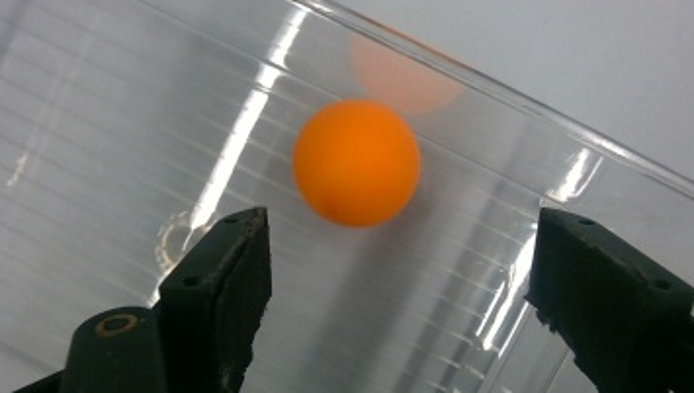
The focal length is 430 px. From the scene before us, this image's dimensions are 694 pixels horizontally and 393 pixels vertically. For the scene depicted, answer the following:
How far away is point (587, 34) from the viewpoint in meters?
0.155

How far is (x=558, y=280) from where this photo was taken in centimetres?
9.0

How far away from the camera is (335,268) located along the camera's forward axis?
167 millimetres

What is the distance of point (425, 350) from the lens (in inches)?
6.46

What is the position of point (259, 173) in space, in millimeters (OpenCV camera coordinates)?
(-34, -9, 168)

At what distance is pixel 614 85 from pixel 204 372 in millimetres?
166

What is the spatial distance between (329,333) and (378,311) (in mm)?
21

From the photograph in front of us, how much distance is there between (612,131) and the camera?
156 millimetres

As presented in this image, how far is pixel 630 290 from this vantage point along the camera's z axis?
68 millimetres

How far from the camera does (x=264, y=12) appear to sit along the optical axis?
0.167 metres

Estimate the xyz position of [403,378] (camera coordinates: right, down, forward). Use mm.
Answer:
(23, 72, 165)

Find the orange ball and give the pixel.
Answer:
(356, 165)

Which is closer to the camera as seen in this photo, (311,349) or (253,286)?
(253,286)

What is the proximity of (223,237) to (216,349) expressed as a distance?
0.025 metres

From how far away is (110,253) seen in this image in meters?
0.177

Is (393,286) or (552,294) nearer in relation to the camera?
(552,294)

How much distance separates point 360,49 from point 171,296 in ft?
0.409
